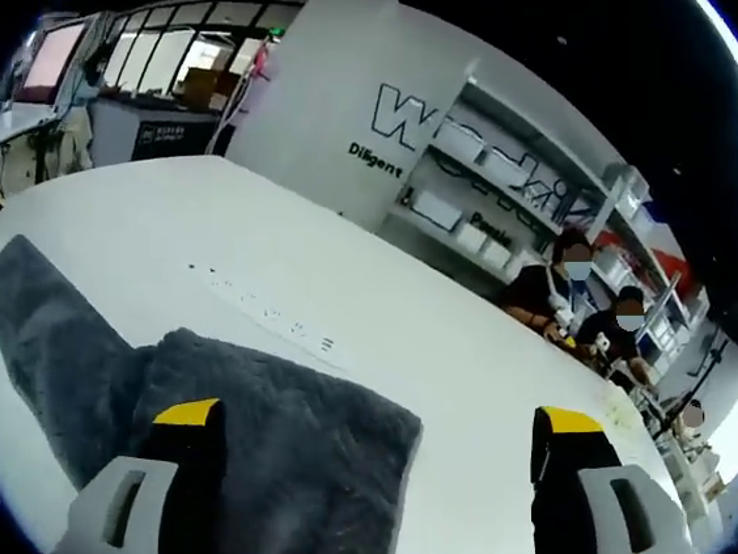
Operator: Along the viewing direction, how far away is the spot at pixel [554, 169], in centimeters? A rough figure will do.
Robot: Around 212 centimeters.
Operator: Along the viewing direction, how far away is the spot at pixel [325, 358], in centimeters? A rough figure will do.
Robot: Around 35 centimeters.
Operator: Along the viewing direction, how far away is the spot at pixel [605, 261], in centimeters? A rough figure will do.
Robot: Around 187 centimeters.
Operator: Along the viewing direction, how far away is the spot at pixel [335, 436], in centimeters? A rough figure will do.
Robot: Around 24 centimeters.
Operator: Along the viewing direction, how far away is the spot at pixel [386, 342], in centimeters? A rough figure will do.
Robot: Around 44 centimeters.
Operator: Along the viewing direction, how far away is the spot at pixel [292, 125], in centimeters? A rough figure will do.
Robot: Around 221 centimeters.
